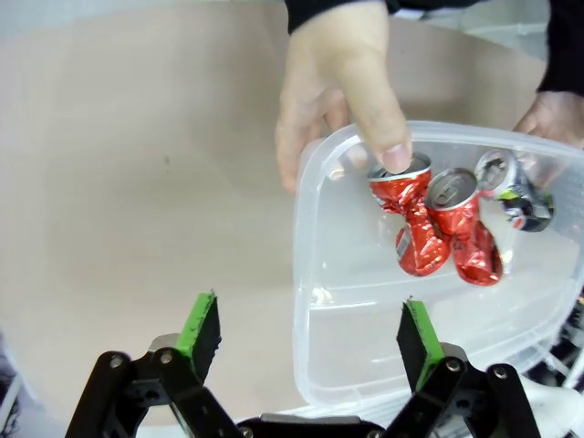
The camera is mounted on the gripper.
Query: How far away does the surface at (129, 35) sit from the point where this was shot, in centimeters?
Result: Estimated at 28.0 centimeters.
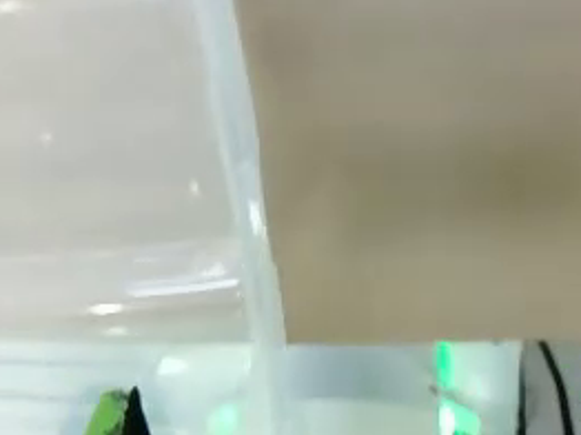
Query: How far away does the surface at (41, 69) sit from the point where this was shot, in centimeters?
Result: Estimated at 32.4 centimeters.
